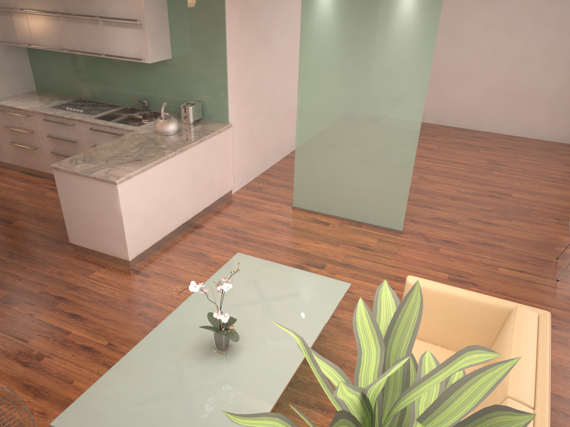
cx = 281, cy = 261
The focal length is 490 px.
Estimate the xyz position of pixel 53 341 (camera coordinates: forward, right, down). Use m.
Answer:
(3.75, -1.74, 0.61)

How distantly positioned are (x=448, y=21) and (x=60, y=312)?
298 inches

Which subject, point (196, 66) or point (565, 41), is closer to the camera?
point (196, 66)

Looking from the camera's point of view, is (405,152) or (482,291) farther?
(405,152)

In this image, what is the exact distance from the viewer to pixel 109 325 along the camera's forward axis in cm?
393

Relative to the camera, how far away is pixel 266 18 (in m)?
5.83

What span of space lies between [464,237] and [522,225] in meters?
0.84

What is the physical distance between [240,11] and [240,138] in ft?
4.51

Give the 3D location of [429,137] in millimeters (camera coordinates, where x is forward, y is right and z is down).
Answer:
(8304, 2503, -2091)

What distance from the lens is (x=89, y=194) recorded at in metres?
4.38

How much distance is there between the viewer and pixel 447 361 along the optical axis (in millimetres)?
795

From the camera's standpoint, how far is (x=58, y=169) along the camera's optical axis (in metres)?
4.38

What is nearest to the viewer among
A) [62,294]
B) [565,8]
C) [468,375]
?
[468,375]

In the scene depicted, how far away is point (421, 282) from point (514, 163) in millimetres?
5181

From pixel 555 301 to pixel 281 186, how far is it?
3.43 metres

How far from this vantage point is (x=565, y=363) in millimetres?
3693

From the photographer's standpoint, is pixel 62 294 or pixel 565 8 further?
pixel 565 8

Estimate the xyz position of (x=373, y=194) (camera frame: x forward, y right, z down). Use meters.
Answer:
(5.30, 1.00, -0.72)

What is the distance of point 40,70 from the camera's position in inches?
255

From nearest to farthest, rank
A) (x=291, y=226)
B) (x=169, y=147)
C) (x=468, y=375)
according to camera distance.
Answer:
1. (x=468, y=375)
2. (x=169, y=147)
3. (x=291, y=226)

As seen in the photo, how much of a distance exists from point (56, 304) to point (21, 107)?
314 centimetres

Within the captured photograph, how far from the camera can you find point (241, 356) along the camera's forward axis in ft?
9.37

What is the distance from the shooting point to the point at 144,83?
5.86 meters
